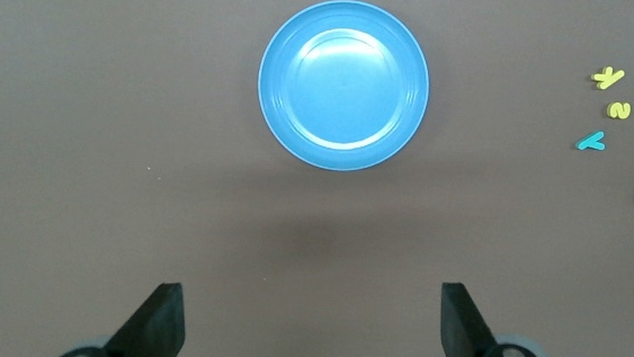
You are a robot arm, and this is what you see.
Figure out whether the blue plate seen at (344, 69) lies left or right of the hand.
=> Right
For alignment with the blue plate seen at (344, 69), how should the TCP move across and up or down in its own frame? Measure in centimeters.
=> Right by 1.3 cm, up by 10.0 cm
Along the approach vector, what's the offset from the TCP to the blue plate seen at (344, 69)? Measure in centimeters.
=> About 36.6 cm
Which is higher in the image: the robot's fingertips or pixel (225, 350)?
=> The robot's fingertips
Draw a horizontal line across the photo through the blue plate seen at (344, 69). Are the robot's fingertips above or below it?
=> Below
